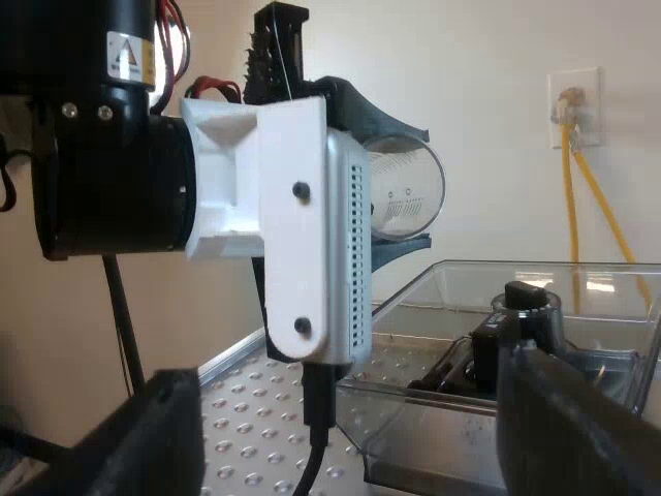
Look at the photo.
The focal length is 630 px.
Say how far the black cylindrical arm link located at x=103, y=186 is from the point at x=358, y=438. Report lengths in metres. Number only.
0.149
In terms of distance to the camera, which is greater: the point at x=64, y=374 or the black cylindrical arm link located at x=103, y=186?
point at x=64, y=374
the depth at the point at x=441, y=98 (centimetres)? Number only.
113.7
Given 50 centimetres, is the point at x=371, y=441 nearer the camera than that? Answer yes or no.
Yes.
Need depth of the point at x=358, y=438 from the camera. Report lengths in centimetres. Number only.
27.8
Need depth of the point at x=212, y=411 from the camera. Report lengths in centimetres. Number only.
37.4
